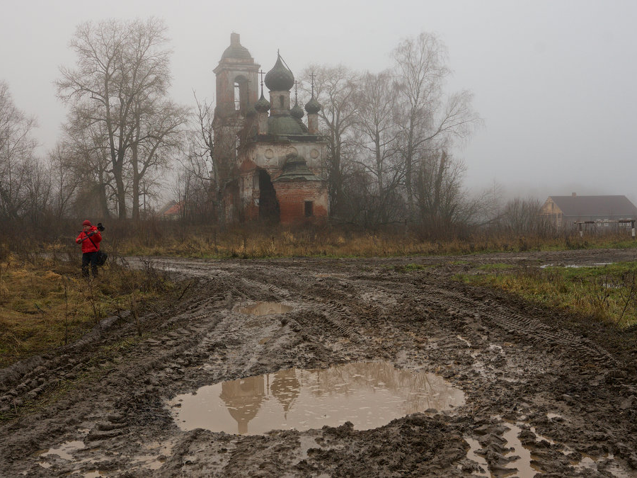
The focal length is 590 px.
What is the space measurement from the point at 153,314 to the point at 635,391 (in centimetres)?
734

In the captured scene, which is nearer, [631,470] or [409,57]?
[631,470]

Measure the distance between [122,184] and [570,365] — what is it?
37877 mm

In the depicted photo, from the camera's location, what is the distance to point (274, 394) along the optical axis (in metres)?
5.60

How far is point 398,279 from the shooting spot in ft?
44.4

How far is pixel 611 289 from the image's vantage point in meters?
10.1

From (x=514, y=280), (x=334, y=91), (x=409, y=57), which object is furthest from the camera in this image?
(x=334, y=91)

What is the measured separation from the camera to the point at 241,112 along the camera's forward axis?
46.7m

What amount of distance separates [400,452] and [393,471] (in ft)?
0.96

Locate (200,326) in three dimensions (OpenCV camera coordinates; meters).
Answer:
(-1.73, 1.29, 8.69)

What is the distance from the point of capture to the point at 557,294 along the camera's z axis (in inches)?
386

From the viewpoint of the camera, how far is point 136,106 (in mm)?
40264

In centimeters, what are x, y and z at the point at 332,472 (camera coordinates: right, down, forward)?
(9, 147, 371)

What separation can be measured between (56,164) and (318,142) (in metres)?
18.1

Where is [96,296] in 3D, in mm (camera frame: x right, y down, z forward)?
(-4218, 1090, 11303)

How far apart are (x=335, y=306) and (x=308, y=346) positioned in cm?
274

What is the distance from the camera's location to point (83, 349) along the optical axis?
719 cm

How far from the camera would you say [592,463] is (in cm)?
377

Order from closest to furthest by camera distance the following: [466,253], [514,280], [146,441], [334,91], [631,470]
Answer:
[631,470]
[146,441]
[514,280]
[466,253]
[334,91]

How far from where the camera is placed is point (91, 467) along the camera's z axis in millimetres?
3901

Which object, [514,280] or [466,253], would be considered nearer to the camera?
[514,280]

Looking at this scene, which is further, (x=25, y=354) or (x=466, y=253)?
(x=466, y=253)

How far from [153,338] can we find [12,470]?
3.97m
